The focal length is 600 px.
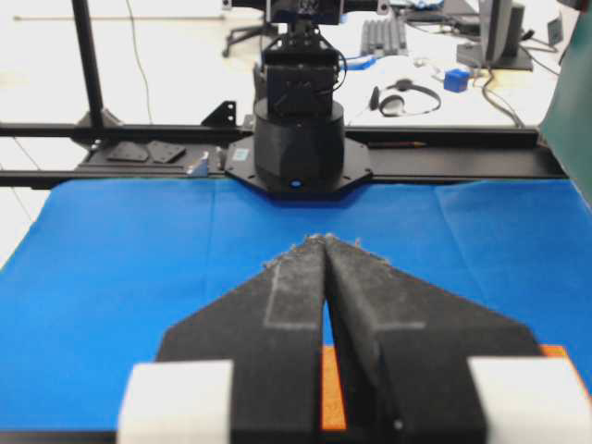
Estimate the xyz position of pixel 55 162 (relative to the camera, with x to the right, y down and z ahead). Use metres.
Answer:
(-0.366, -0.106, 0.931)

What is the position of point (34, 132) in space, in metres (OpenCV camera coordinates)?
(-0.384, -0.146, 0.896)

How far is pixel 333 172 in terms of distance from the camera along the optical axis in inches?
28.92

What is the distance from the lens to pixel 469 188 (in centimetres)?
77.1

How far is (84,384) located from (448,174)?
0.517m

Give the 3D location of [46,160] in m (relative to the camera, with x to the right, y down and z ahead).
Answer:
(-0.381, -0.109, 0.933)

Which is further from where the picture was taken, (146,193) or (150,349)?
(146,193)

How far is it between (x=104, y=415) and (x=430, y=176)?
0.499 metres

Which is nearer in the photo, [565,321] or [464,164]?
[565,321]

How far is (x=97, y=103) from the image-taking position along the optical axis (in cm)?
86.0

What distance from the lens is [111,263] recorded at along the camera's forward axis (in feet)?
2.099

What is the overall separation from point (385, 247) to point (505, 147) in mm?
317

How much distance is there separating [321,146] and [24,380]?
394 millimetres

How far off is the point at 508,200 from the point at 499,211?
3.1 cm

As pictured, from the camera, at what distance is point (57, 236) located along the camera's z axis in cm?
68.3

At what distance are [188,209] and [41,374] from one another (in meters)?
0.282

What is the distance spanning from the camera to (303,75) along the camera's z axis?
630 mm

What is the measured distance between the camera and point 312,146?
0.694 metres

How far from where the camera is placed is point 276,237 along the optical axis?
2.216 ft

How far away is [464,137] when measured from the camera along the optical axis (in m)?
0.860
